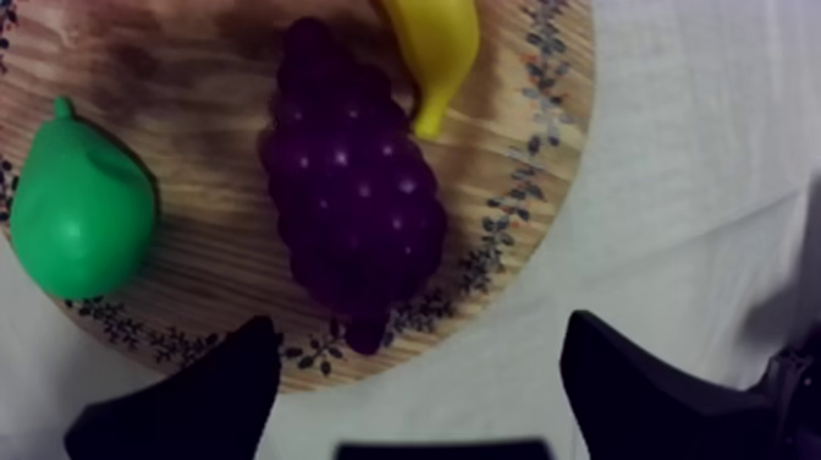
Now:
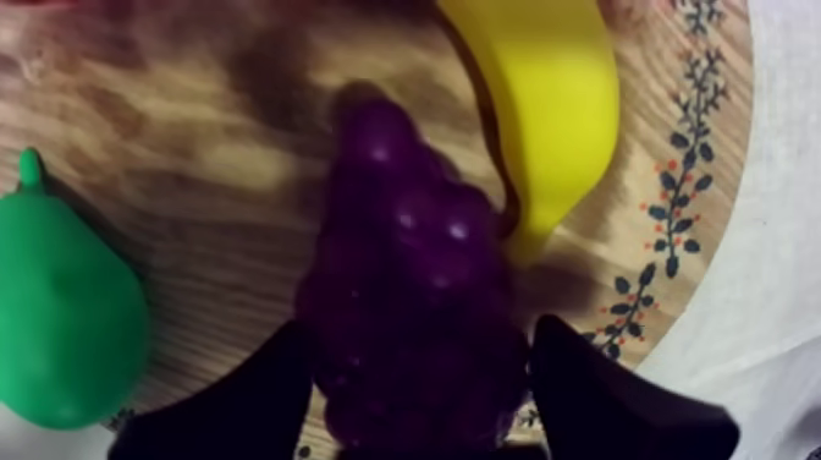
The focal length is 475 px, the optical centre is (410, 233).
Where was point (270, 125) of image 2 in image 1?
[246, 58]
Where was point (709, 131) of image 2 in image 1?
[557, 30]
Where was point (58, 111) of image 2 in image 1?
[88, 66]
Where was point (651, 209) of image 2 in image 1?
[524, 91]
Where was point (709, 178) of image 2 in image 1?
[567, 64]
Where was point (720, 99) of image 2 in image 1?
[561, 7]
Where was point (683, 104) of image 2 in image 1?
[532, 13]
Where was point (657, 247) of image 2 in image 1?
[536, 120]
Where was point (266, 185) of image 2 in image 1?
[243, 99]
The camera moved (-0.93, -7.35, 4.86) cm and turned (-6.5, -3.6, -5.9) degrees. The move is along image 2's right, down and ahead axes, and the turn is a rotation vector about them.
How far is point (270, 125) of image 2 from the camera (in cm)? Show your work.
Same point in image 1: (246, 58)
Lens distortion: too large to triangulate
Estimated depth ≈ 13.7 cm
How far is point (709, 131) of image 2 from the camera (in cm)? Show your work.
Same point in image 1: (557, 30)
Lens distortion: too large to triangulate
Estimated depth ≈ 13.2 cm
